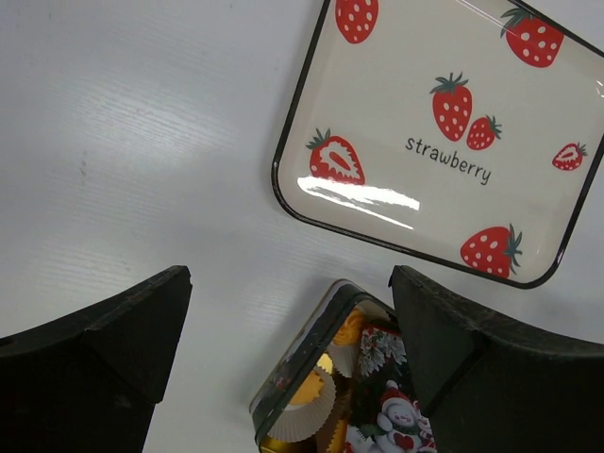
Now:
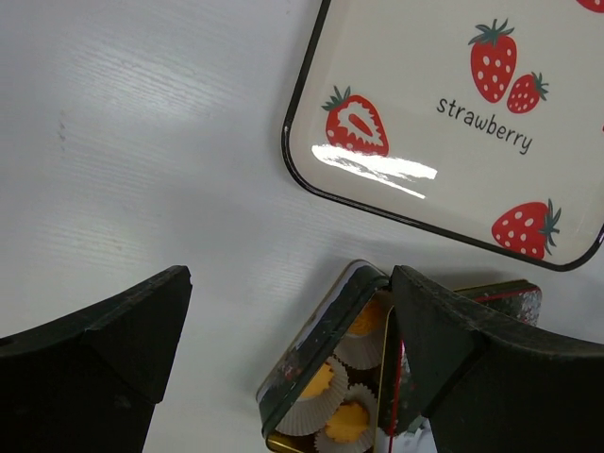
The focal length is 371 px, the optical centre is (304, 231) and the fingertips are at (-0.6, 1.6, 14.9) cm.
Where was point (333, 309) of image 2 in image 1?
[319, 323]
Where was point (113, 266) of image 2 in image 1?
[121, 285]
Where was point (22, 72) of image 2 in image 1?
[53, 119]
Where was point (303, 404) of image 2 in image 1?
[295, 412]
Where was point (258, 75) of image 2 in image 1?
[251, 120]
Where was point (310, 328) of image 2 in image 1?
[298, 342]
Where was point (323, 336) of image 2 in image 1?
[310, 347]
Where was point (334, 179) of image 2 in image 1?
[317, 208]
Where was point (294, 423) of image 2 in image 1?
[287, 430]
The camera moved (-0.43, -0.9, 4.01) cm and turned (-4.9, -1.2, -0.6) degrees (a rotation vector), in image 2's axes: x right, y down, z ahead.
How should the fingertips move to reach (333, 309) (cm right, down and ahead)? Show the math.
Same point in image 1: (319, 323)
Lens distortion: small
Without the rotation = (319, 323) rotated by (4.9, 1.2, 0.6) degrees = (326, 290)
Shift in y = 290 − 309 = -19 px
Pixels from centre = 290 − 231 = 59 px
Depth = (focal length × move down − pixels from centre × move ahead) ÷ shift = (371 × (-0.9) − 59 × 4.01) ÷ (-19) = (-333.9 − 236.59) ÷ (-19) = -570.49 ÷ (-19) = 30.0 cm
Right of the camera = (x − centre x) × depth ÷ focal length = (333 − 304) × 30.0 ÷ 371 = 2.3 cm
Down from the camera = (y − centre y) × depth ÷ focal length = (309 − 231) × 30.0 ÷ 371 = 6.3 cm
Offset = (right, down, depth) − fingertips = (2.3, 6.3, 30.0) − (-0.6, 1.6, 14.9) = (2.9, 4.7, 15.1) cm
Would the fingertips close on that exact spot? no
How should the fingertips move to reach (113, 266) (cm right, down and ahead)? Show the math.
Same point in image 1: (121, 285)
Lens distortion: small
Without the rotation = (121, 285) rotated by (4.9, 1.2, 0.6) degrees = (132, 251)
Shift in x = 132 − 113 = 19 px
Pixels from centre = 132 − 304 = -172 px
Depth = (focal length × move right − pixels from centre × move ahead) ÷ shift = (371 × (-0.43) − (-172) × 4.01) ÷ 19 = (-159.53 − (-689.72)) ÷ 19 = 530.19 ÷ 19 = 27.9 cm
Right of the camera = (x − centre x) × depth ÷ focal length = (113 − 304) × 27.9 ÷ 371 = -14.4 cm
Down from the camera = (y − centre y) × depth ÷ focal length = (266 − 231) × 27.9 ÷ 371 = 2.6 cm
Offset = (right, down, depth) − fingertips = (-14.4, 2.6, 27.9) − (-0.6, 1.6, 14.9) = (-13.8, 1.0, 13.0) cm
Would the fingertips close on that exact spot? no
